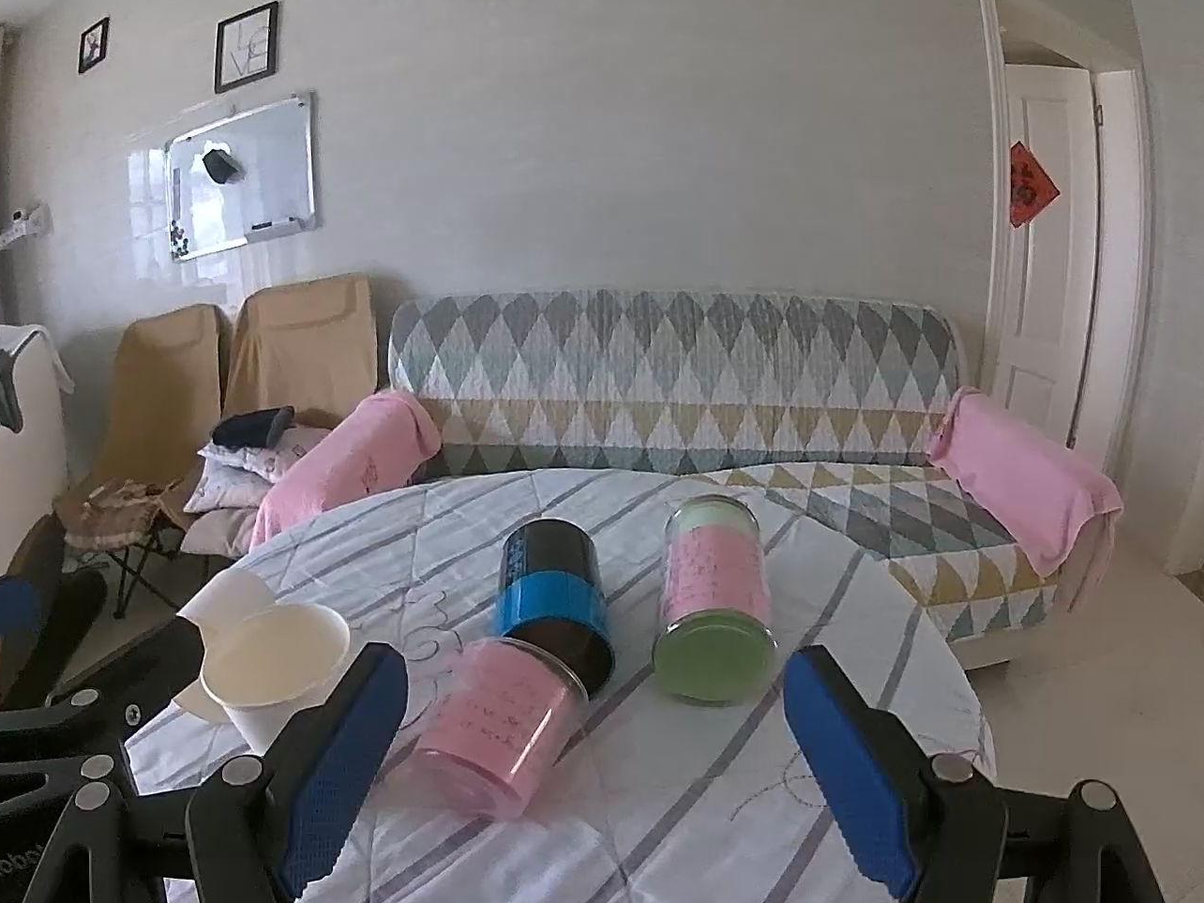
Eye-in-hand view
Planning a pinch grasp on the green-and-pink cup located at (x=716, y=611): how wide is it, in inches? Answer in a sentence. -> Measured across, the green-and-pink cup located at (x=716, y=611) comes to 2.3 in.
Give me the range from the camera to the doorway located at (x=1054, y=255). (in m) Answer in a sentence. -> The z-distance from the camera to the doorway located at (x=1054, y=255) is 1.729 m.
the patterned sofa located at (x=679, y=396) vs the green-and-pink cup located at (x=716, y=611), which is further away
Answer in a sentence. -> Of the pair the patterned sofa located at (x=679, y=396) and the green-and-pink cup located at (x=716, y=611), the one farther out is the patterned sofa.
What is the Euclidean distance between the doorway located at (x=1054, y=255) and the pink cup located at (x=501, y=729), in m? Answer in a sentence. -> A straight line from the doorway located at (x=1054, y=255) to the pink cup located at (x=501, y=729) would be 2.786 m long.
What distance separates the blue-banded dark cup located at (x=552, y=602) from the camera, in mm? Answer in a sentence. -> Along the camera's viewing axis, the blue-banded dark cup located at (x=552, y=602) is 287 mm out.
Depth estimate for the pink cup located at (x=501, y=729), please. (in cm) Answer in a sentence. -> The pink cup located at (x=501, y=729) is at a depth of 22.3 cm.
